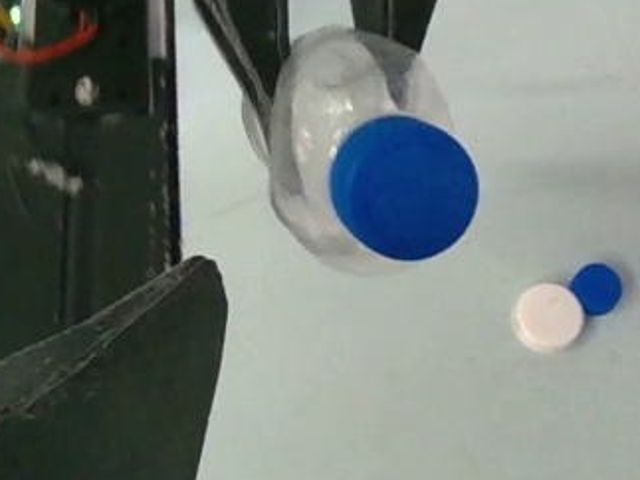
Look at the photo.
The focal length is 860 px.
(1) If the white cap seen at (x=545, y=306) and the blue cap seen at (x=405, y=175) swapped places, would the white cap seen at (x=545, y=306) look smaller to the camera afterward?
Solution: No.
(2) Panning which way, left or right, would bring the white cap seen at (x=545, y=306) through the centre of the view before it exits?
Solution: Right.
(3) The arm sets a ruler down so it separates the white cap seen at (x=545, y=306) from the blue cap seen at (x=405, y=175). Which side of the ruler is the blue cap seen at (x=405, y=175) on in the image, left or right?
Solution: Left.
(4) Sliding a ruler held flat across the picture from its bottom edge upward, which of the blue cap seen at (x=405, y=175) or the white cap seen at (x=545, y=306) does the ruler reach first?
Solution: The white cap.
